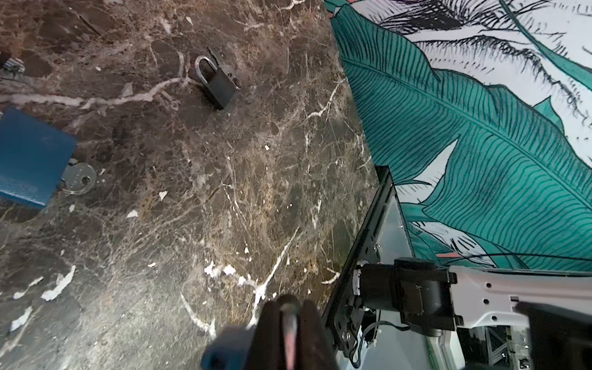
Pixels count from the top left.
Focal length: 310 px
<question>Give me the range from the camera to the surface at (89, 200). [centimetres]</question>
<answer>20.9</answer>
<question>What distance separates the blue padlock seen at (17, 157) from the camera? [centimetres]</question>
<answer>16.5</answer>
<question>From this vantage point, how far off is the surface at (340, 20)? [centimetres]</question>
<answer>63.1</answer>
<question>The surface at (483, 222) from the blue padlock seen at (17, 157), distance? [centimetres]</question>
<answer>80.1</answer>
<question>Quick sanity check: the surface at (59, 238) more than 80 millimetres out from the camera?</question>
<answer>Yes.</answer>
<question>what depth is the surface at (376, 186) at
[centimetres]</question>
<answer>67.2</answer>
